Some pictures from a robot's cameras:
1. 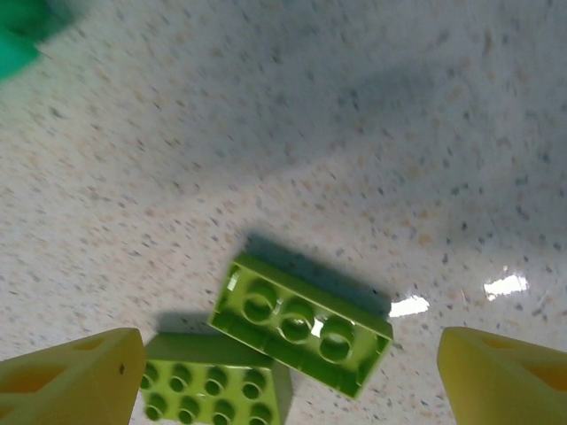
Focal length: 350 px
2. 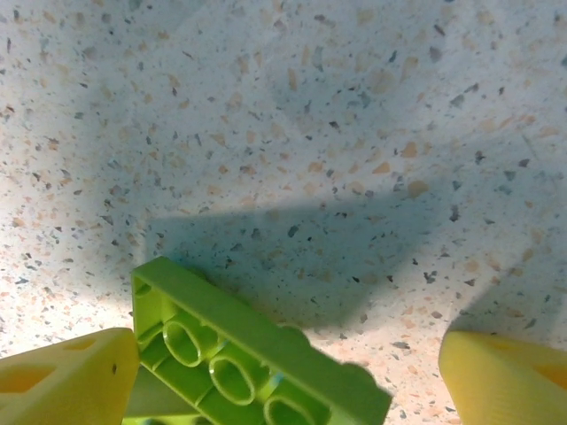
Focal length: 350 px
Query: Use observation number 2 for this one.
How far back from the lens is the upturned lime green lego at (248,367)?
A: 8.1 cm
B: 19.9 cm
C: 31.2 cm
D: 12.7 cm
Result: A
